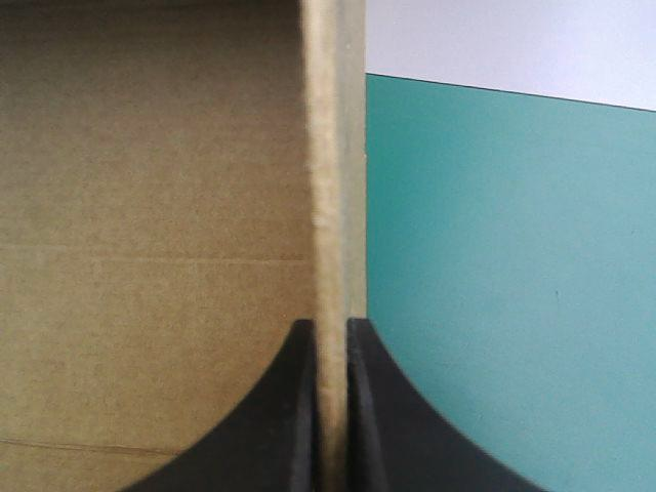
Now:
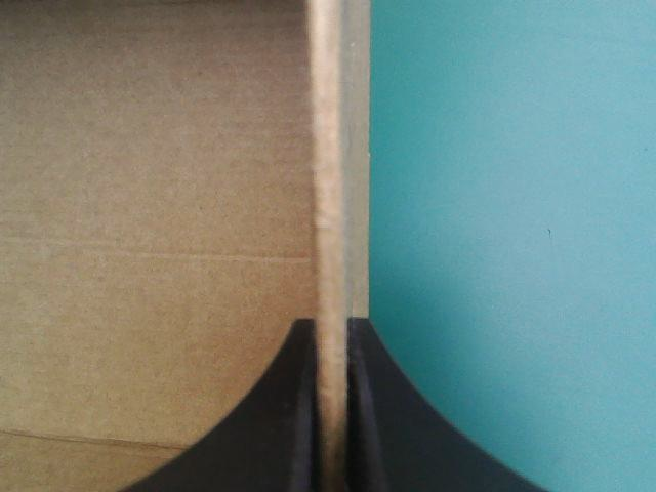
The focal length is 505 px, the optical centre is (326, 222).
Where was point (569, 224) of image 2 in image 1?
[570, 286]
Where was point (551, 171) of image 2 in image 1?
[555, 244]
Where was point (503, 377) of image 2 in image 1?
[518, 409]
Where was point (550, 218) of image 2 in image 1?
[555, 281]
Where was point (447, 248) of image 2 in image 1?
[470, 301]
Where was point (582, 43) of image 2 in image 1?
[577, 147]
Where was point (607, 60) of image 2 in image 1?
[596, 161]
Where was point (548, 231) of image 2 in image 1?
[553, 291]
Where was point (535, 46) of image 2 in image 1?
[539, 147]
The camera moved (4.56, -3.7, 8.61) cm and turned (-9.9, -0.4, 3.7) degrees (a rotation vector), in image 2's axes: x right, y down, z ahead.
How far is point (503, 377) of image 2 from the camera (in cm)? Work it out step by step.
Match in image 1: (518, 409)
Lens distortion: small
Without the rotation = (518, 409) rotated by (9.9, 0.4, -3.7) degrees = (522, 303)
Disparity in y = 303 − 377 = -74 px
Pixels from centre = 303 − 222 = 81 px
Depth = (focal length × move down − pixels from centre × move ahead) / disparity = (505 × (-3.7) − 81 × 8.61) / (-74) = (-1868.5 − 697.41) / (-74) = -2565.91 / (-74) = 34.7 cm
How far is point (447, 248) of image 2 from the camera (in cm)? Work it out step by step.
Match in image 1: (470, 301)
Lens distortion: small
Without the rotation = (470, 301) rotated by (9.9, 0.4, -3.7) degrees = (474, 204)
Disparity in y = 204 − 248 = -44 px
Pixels from centre = 204 − 222 = -18 px
Depth = (focal length × move down − pixels from centre × move ahead) / disparity = (505 × (-3.7) − (-18) × 8.61) / (-44) = (-1868.5 − (-154.98)) / (-44) = -1713.52 / (-44) = 38.9 cm
